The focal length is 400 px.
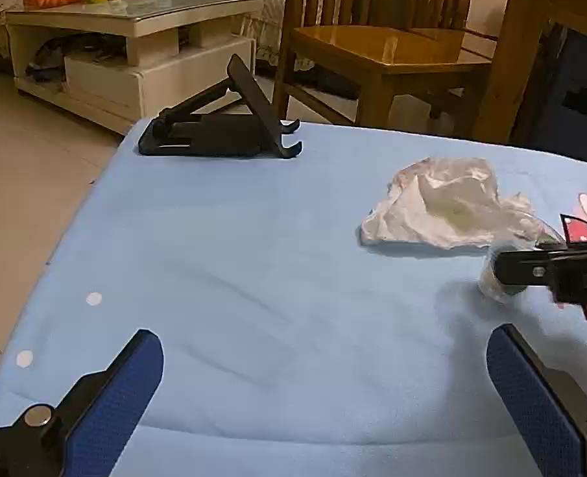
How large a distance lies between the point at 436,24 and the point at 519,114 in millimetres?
496

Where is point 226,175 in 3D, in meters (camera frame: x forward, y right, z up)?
(0.316, -0.055, 0.050)

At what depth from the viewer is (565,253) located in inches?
7.22

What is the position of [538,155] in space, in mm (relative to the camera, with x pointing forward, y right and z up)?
(388, 281, 94)

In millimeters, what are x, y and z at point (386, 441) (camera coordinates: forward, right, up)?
(162, 41, -93)

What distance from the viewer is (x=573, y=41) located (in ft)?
3.453

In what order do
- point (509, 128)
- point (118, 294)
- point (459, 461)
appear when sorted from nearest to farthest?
point (459, 461) → point (118, 294) → point (509, 128)

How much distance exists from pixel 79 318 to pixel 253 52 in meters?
1.464

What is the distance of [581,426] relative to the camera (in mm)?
59

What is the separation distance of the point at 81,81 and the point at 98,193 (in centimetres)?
121.6

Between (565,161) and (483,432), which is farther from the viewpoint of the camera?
(565,161)

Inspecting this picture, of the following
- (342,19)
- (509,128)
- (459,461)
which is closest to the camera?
(459,461)

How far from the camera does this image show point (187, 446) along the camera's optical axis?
15.4cm

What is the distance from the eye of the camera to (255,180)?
1.027 feet

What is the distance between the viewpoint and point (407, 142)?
38.7 centimetres

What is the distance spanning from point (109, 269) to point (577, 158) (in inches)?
65.61

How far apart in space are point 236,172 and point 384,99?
545 mm

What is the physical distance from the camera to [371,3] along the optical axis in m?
1.081

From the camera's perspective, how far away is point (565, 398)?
0.221ft

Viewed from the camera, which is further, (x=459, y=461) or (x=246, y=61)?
(x=246, y=61)

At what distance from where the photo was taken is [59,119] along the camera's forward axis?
1375 millimetres

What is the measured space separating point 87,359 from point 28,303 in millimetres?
62

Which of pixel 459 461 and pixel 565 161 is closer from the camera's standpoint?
pixel 459 461
